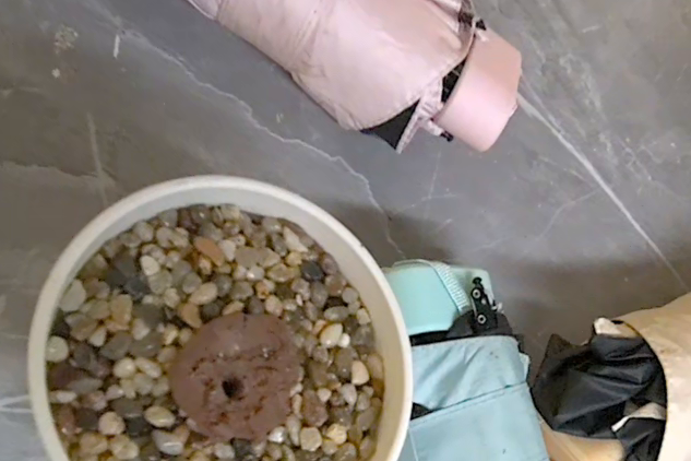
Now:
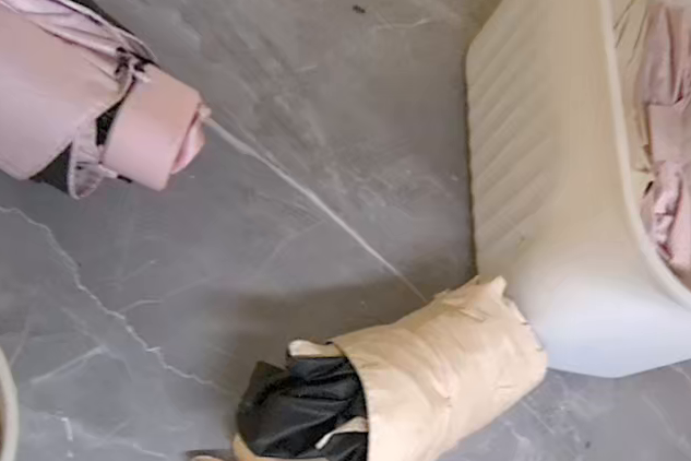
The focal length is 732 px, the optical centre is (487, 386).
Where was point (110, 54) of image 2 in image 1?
[455, 9]
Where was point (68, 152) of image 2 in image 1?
[413, 108]
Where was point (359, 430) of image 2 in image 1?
[655, 417]
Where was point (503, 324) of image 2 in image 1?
out of view
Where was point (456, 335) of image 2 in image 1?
out of view
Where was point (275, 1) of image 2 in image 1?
out of view
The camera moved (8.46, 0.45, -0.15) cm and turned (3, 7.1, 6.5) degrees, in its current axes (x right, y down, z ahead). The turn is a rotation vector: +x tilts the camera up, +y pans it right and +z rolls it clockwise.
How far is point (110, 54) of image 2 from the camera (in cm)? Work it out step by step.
In image 1: (455, 9)
Lens distortion: small, but non-square pixels can throw off triangulation
Estimated depth: about 28.3 cm
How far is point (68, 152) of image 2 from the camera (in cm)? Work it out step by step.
In image 1: (413, 108)
Lens distortion: small, but non-square pixels can throw off triangulation
Estimated depth: about 27.0 cm
